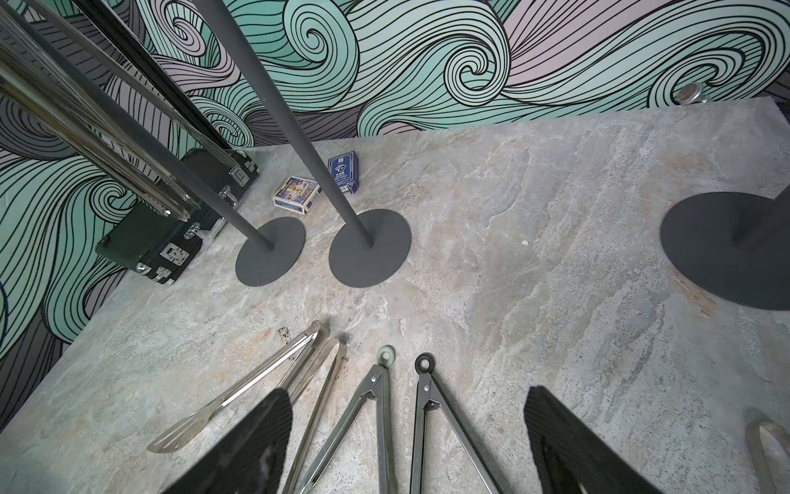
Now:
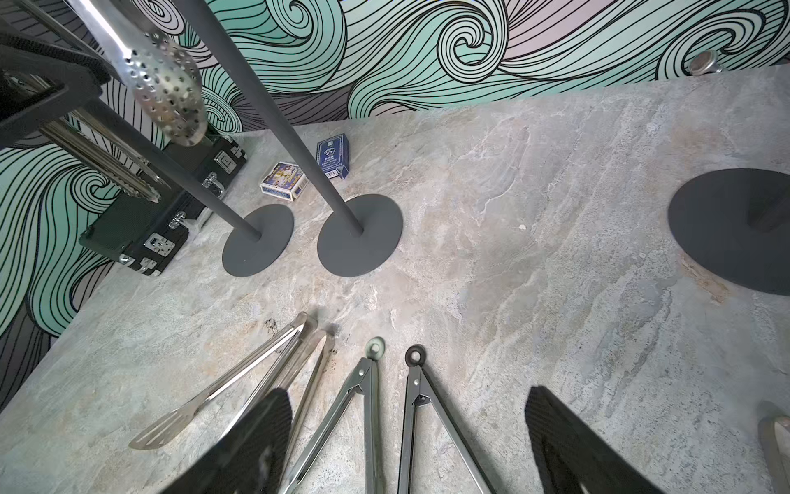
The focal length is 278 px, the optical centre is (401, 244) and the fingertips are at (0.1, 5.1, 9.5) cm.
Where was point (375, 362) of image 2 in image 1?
[386, 369]
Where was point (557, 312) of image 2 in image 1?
[558, 323]
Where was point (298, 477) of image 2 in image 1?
[313, 480]
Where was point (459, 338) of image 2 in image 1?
[466, 347]
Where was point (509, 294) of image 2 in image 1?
[513, 306]
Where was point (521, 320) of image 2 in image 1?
[525, 331]
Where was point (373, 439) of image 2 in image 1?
[385, 442]
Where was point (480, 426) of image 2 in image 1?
[487, 430]
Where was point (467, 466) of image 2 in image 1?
[476, 468]
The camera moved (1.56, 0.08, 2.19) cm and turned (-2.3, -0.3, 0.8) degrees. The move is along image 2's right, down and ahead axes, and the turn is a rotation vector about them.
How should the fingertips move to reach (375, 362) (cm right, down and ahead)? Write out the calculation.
Match in image 1: (386, 369)
Lens distortion: small
Without the rotation = (386, 369) rotated by (2.3, 0.3, -0.8) degrees = (389, 356)
Parallax in x = 389 − 375 = 14 px
Pixels from centre = 389 − 401 = -12 px
Depth = (focal length × move right − pixels from centre × move ahead) / parallax = (278 × 1.56 − (-12) × 2.19) / 14 = (433.68 − (-26.28)) / 14 = 459.96 / 14 = 32.9 cm
Right of the camera ≈ -3.1 cm
Down from the camera ≈ 13.0 cm
From the fingertips = (right, down, depth) − fingertips = (-3.1, 13.0, 32.9) − (0.1, 5.1, 9.5) = (-3.2, 7.9, 23.4) cm
Between the fingers? no
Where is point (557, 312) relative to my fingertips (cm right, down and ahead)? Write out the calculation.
Match in image 1: (558, 323)
Lens distortion: small
Without the rotation = (558, 323) rotated by (2.3, 0.3, -0.8) degrees = (559, 309)
Parallax in y = 309 − 312 = -3 px, too small to triangulate
Depth by eye ≈ 30.1 cm
Right of the camera ≈ 16.8 cm
Down from the camera ≈ 6.8 cm
From the fingertips = (right, down, depth) − fingertips = (16.8, 6.8, 30.1) − (0.1, 5.1, 9.5) = (16.7, 1.7, 20.6) cm
Between the fingers? no
